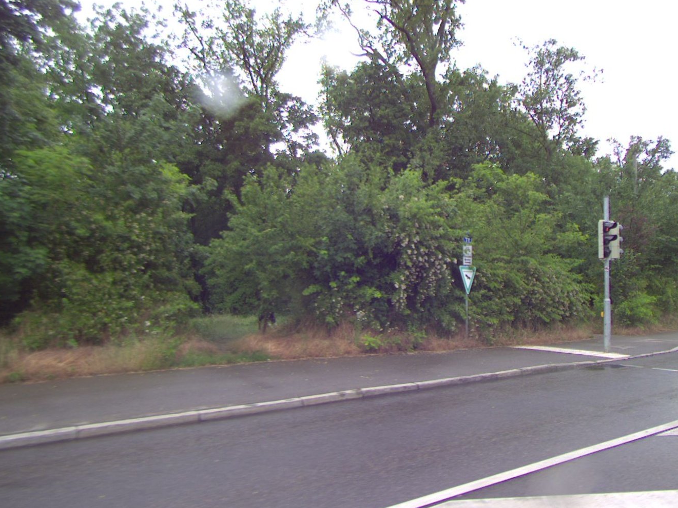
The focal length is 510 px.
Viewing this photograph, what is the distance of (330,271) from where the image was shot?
41.6ft

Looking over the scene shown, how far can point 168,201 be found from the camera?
12.3m

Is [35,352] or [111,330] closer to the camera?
[35,352]

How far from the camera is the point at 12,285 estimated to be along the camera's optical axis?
402 inches

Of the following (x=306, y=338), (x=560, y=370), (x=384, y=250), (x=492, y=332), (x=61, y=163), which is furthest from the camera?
(x=492, y=332)

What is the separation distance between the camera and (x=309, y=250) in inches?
502

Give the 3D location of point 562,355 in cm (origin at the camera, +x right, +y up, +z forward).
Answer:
(479, -209, 1049)

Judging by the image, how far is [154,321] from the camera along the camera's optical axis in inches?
451

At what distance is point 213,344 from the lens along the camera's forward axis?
38.5 ft

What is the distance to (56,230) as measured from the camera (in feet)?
35.3

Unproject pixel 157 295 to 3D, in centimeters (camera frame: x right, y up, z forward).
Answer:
(-409, -90, 1173)

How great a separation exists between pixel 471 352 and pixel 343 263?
144 inches

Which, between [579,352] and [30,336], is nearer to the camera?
[30,336]

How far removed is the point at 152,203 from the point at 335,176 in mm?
4424

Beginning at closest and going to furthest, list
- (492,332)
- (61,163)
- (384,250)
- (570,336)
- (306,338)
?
(61,163) → (306,338) → (384,250) → (492,332) → (570,336)

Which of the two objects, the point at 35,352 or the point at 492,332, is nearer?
the point at 35,352

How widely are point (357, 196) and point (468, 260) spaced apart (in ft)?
12.6

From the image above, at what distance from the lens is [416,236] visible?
38.9 feet

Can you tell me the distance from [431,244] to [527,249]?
5.18 metres

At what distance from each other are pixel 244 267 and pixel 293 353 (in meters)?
2.14

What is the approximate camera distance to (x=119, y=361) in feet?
31.3

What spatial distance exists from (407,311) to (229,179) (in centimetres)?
1640

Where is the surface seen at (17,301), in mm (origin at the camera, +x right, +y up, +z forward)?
(-6934, -986, 11371)
